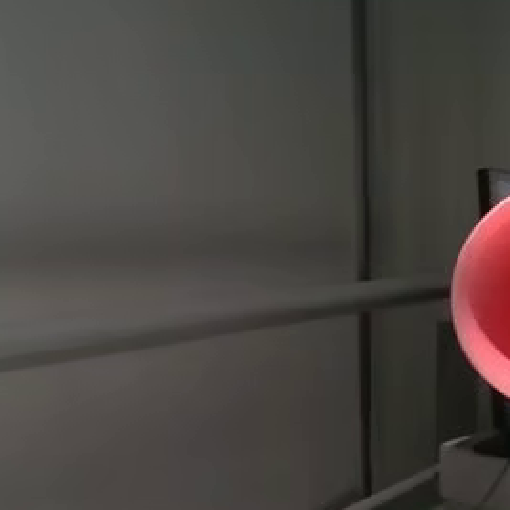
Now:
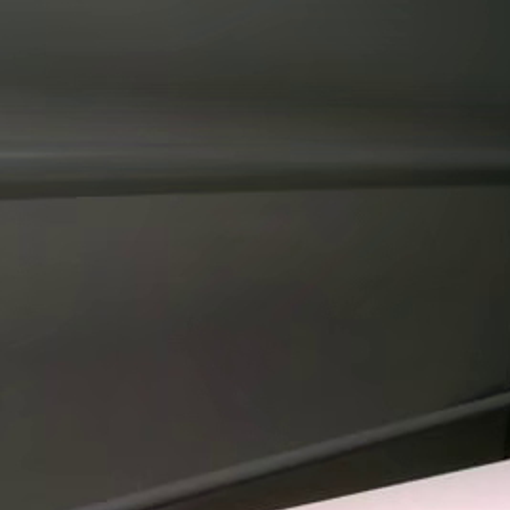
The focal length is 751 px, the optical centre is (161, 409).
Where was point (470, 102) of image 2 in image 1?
[289, 242]
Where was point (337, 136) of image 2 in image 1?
[173, 284]
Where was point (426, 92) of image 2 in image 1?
[249, 237]
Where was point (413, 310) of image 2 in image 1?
[265, 433]
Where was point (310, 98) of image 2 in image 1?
[144, 253]
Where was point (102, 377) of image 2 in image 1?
out of view
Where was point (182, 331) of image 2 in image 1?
[45, 487]
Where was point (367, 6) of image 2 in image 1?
[186, 168]
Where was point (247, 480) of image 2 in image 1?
out of view
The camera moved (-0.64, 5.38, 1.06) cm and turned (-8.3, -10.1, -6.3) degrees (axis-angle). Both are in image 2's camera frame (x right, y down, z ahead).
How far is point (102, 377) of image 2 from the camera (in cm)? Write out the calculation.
Match in image 1: out of view, so can't triangulate
Estimated depth ≈ 96.1 cm
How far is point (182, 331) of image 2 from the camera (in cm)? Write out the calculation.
Match in image 1: (45, 487)
Lens distortion: small
With the camera's turn undone = (45, 487) rotated by (8.3, 10.1, 6.3) degrees = (177, 372)
Shift in y = 372 − 331 = 41 px
Pixels from centre = 372 − 409 = -37 px
Depth = (focal length × move down − pixels from centre × move ahead) ÷ shift = (751 × 5.38 − (-37) × 1.06) ÷ 41 = (4040.38 − (-39.22)) ÷ 41 = 4079.6 ÷ 41 = 99.5 cm
